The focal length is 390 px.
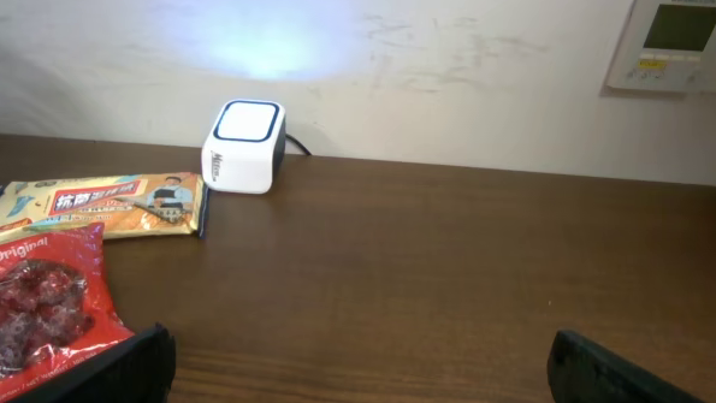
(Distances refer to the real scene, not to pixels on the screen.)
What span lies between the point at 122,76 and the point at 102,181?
23.9 cm

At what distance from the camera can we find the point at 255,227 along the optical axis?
17.37 inches

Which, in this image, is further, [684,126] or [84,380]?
[684,126]

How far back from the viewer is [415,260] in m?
0.403

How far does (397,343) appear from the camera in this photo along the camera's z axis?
308mm

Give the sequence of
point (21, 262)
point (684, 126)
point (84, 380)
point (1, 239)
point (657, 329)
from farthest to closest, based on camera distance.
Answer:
point (684, 126) > point (1, 239) > point (657, 329) > point (21, 262) > point (84, 380)

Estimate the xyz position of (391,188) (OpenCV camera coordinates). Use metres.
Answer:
(0.048, -0.018, 0.549)

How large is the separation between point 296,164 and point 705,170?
0.673m

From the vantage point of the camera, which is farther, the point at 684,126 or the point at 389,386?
the point at 684,126

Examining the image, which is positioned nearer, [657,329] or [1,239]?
[657,329]

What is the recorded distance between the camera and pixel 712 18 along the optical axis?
20.95 inches

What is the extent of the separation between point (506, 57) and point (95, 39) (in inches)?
23.66

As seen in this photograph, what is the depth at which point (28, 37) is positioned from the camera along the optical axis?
0.575 metres

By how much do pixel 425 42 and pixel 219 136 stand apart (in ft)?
1.032

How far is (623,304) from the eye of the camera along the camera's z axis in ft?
1.198

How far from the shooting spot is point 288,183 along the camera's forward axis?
1.774ft

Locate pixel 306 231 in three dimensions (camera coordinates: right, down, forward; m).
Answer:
(-0.058, 0.034, 0.440)

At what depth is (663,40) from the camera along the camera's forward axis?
1.793 feet

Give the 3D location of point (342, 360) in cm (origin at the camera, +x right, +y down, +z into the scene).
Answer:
(-1.2, 11.9, 29.1)

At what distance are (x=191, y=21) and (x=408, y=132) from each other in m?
0.356

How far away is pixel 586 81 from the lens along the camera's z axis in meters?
0.578

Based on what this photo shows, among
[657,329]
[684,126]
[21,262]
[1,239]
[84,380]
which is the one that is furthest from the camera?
[684,126]

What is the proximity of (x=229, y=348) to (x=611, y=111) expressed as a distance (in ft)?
2.062
